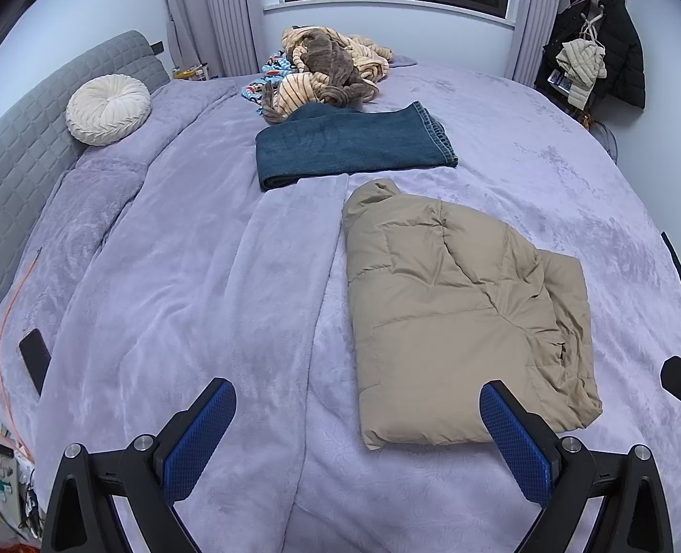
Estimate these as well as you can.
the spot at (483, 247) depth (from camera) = 12 inches
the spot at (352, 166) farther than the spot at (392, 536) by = 14 inches
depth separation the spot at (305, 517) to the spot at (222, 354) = 5 inches
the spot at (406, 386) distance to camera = 10 inches
